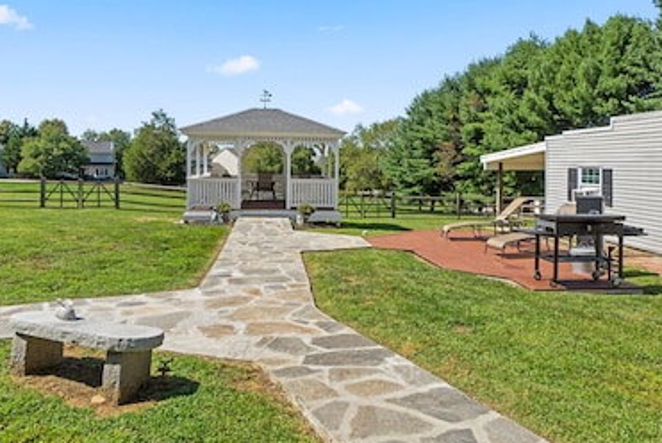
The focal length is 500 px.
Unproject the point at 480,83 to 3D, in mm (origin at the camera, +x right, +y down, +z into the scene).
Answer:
(9244, -8625, 30539)

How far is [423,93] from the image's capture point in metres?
35.0

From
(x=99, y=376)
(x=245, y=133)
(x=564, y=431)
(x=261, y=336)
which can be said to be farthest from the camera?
(x=245, y=133)

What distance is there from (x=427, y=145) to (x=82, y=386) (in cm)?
3029

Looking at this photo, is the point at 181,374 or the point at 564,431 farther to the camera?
the point at 181,374

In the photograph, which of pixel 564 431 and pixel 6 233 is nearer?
pixel 564 431

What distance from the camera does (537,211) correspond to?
625 inches

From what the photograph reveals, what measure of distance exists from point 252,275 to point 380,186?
3145 cm

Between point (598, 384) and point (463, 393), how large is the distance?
1.11 meters

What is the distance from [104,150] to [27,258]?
244 feet

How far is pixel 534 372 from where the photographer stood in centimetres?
421

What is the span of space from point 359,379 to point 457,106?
97.8 ft

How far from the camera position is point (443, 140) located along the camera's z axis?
3136 cm

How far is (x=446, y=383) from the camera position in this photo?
157 inches

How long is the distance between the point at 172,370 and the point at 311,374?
1100mm

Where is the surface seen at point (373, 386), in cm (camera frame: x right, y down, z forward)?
(31, 121, 387)

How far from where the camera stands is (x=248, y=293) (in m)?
6.80

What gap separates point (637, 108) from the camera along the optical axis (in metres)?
22.7

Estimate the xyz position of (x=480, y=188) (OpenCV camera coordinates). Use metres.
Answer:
(8.86, -2.06, 29.88)

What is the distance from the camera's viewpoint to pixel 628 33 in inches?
959

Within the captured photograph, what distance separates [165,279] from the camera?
24.5 ft

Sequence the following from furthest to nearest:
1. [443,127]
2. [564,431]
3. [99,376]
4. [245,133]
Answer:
[443,127], [245,133], [99,376], [564,431]

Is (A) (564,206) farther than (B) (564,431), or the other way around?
(A) (564,206)
